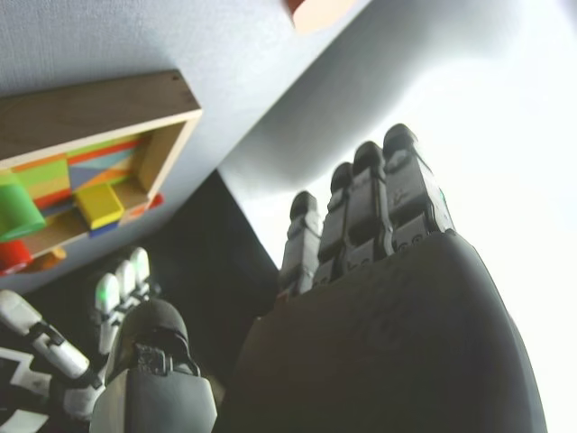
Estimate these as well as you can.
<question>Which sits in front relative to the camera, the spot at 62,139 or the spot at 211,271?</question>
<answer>I'd say the spot at 62,139.</answer>
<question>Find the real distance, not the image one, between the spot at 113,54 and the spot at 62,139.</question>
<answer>Close to 4.7 centimeters.</answer>
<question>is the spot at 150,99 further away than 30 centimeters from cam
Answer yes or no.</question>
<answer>no</answer>
